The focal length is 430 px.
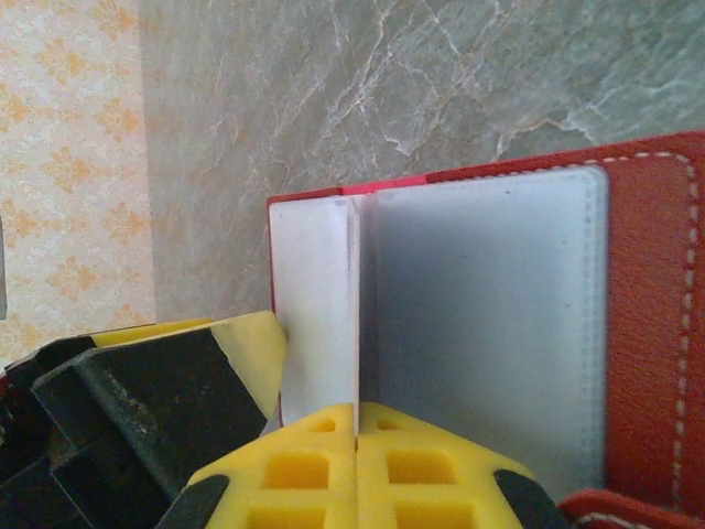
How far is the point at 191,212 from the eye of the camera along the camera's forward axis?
1.171ft

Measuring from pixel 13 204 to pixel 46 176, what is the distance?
0.050 m

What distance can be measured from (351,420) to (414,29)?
96 millimetres

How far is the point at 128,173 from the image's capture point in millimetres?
595

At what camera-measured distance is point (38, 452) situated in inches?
5.17

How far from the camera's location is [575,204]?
0.221ft

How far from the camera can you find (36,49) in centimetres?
54.7

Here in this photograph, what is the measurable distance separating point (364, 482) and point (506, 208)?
5.1 cm

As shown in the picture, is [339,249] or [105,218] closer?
[339,249]

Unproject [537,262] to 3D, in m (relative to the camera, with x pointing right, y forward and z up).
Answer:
(0.031, 0.073, 0.000)

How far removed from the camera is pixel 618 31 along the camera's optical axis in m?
0.070

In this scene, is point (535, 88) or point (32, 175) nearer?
point (535, 88)

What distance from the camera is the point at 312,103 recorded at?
16.2 cm

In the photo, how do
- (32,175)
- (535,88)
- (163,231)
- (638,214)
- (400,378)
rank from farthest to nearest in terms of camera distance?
(32,175), (163,231), (400,378), (535,88), (638,214)

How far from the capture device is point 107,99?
0.584 metres

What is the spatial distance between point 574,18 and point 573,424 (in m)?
0.070

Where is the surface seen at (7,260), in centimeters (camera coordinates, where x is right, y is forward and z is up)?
(-43.2, 52.7, 0.0)

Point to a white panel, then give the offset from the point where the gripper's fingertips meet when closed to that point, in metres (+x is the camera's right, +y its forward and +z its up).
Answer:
(314,310), offset (-0.014, 0.045, 0.019)
